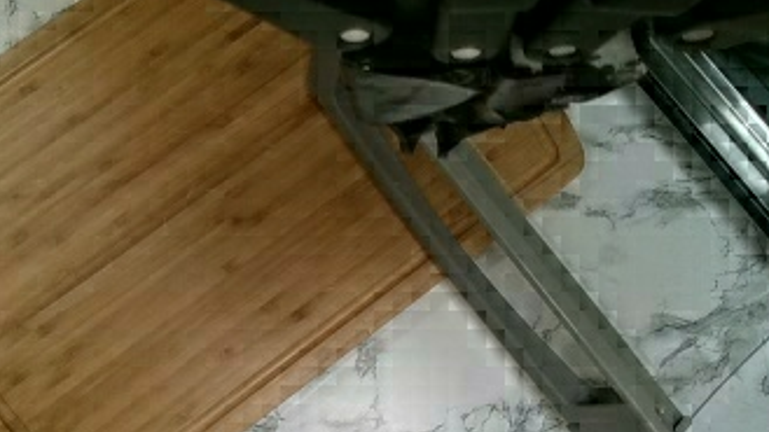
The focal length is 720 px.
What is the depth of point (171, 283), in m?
0.452
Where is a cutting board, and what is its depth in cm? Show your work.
Pixel: (146, 239)
Edges: (8, 52), (264, 412)
Size in the image = sqrt((264 - 8)^2 + (412 - 52)^2) = 442 px
Real size: about 29.4 cm
Depth = focal length * real size / size in the image = 720 * 29.4 / 442 = 47.9 cm
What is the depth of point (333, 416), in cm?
45.4
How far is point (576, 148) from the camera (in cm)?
45.9
